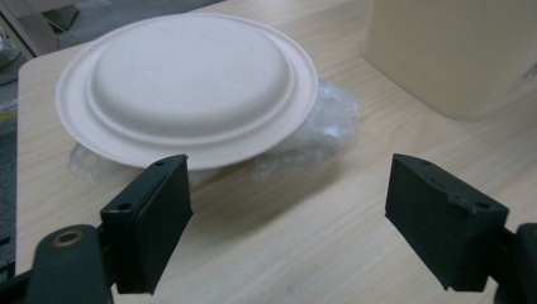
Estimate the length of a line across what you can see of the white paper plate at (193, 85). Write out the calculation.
True size ≈ 16.7 cm
Edge pixels: (57, 91), (315, 91)
Size in pixels = 315 - 57 = 258 px
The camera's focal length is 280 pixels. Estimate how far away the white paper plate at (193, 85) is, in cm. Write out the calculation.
Depth = focal length · true size / size in pixels = 280 · 16.7 / 258 = 18.1 cm
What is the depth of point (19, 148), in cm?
24.6
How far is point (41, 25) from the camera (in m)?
1.497
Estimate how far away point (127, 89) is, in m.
0.164
